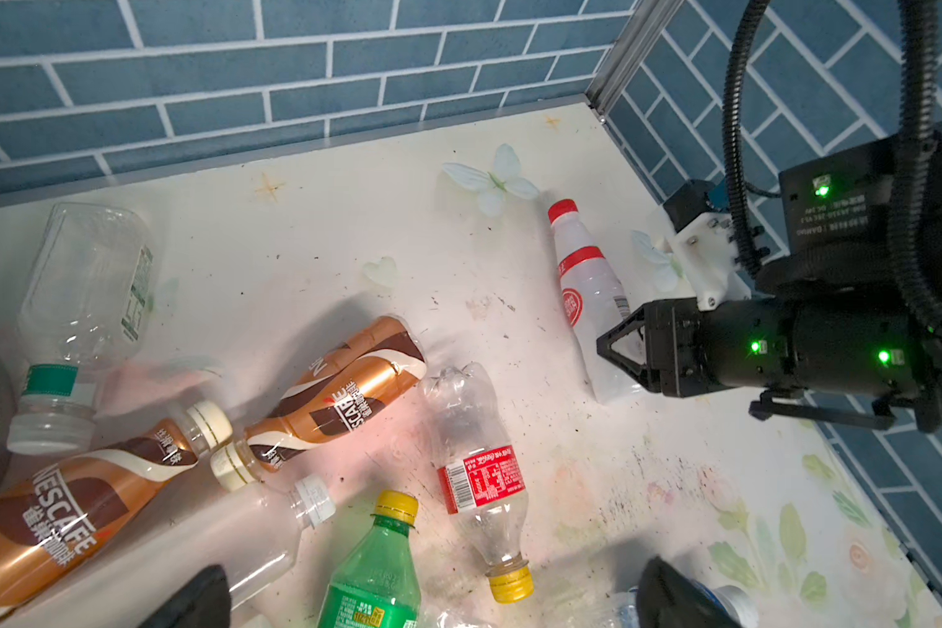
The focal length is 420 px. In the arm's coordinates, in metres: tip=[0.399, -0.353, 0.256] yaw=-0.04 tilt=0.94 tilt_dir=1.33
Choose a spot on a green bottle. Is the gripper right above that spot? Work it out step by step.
Green bottle: at (370, 603)
Where the gripper would land: (345, 566)
Error right in the picture ≈ 0.015 m
Error up in the picture ≈ -0.019 m
Picture right, in the arm's axes = (cos(yaw), sin(yaw)) = (cos(-0.04), sin(-0.04)) = (0.999, -0.040)
Picture up, in the arm's axes = (-sin(yaw), cos(yaw)) = (0.040, 0.999)
Move = error right × picture right + error up × picture up = 0.015 × (0.999, -0.040) + (-0.019) × (0.040, 0.999) = (0.014, -0.020) m
Goal = tip + move = (0.399, -0.353) + (0.014, -0.020) = (0.413, -0.373) m
Length of the move = √(0.014² + (-0.020)²) = 0.024 m
Lined up (within 0.02 m)? 0.024 ≥ 0.02, so no
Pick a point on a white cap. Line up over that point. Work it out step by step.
White cap: at (313, 492)
Where the gripper would land: (345, 566)
Error right in the picture ≈ -0.026 m
Error up in the picture ≈ 0.041 m
Picture right, in the arm's axes = (cos(yaw), sin(yaw)) = (cos(-0.04), sin(-0.04)) = (0.999, -0.040)
Picture up, in the arm's axes = (-sin(yaw), cos(yaw)) = (0.040, 0.999)
Move = error right × picture right + error up × picture up = -0.026 × (0.999, -0.040) + 0.041 × (0.040, 0.999) = (-0.024, 0.042) m
Goal = tip + move = (0.399, -0.353) + (-0.024, 0.042) = (0.375, -0.311) m
Length of the move = √((-0.024)² + 0.042²) = 0.048 m
Lined up to begin with (within 0.02 m)? 0.048 ≥ 0.02, so no
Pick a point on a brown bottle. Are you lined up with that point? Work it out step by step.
Brown bottle: at (362, 375)
Where the gripper would land: (345, 566)
Error right in the picture ≈ 0.001 m
Error up in the picture ≈ 0.115 m
Picture right, in the arm's axes = (cos(yaw), sin(yaw)) = (cos(-0.04), sin(-0.04)) = (0.999, -0.040)
Picture up, in the arm's axes = (-sin(yaw), cos(yaw)) = (0.040, 0.999)
Move = error right × picture right + error up × picture up = 0.001 × (0.999, -0.040) + 0.115 × (0.040, 0.999) = (0.006, 0.115) m
Goal = tip + move = (0.399, -0.353) + (0.006, 0.115) = (0.405, -0.238) m
Length of the move = √(0.006² + 0.115²) = 0.115 m
Lined up (within 0.02 m)? 0.115 ≥ 0.02, so no
